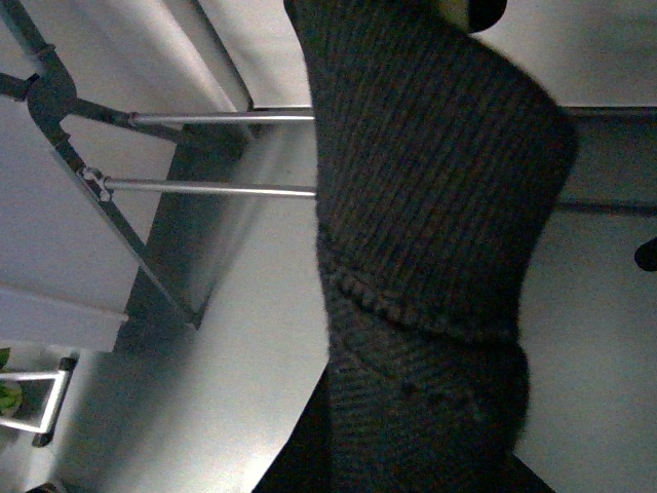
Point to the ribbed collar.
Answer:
[431, 205]

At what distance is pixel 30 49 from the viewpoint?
73.0 centimetres

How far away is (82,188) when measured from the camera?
33.59 inches
